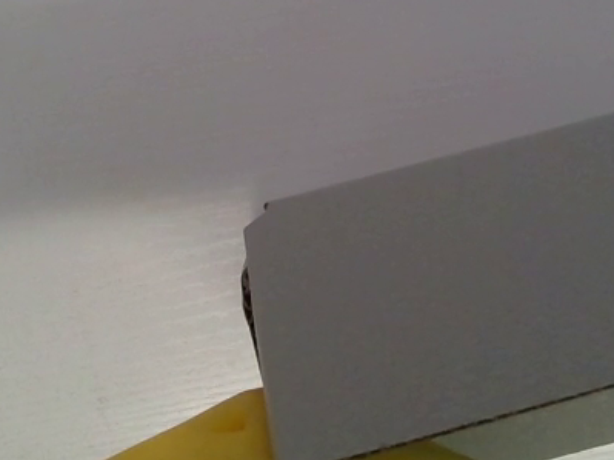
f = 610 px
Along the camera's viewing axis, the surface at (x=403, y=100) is 7 inches out.
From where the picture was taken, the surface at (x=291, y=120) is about 7 inches away.
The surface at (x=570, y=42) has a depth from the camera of 8 inches.
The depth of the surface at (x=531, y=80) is 8 inches.
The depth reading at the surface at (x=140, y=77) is 7 inches.
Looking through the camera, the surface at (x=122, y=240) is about 7 inches away.
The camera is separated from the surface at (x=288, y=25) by 7 inches.
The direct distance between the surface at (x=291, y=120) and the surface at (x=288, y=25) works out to 1 inch.
